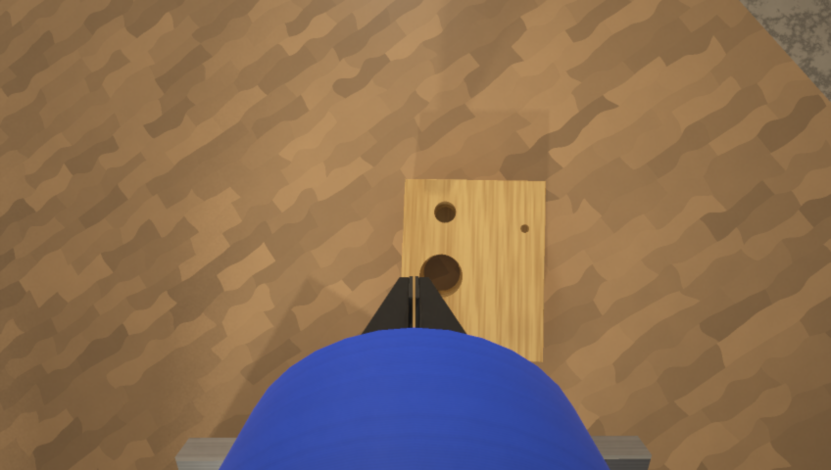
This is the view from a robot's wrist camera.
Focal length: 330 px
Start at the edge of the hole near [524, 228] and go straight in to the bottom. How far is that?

around 0.4 cm

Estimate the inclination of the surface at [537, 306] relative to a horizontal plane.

around 1°

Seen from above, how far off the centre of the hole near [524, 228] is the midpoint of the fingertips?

around 7.3 cm

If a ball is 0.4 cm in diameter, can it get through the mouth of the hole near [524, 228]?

yes

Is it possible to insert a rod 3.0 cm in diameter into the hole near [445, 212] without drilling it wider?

no

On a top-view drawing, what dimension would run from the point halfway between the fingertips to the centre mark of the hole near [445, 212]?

around 4.8 cm

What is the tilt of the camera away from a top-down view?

around 6°

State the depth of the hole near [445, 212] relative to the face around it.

around 2.6 cm

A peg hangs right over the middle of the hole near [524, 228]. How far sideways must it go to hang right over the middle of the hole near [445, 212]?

around 5.0 cm

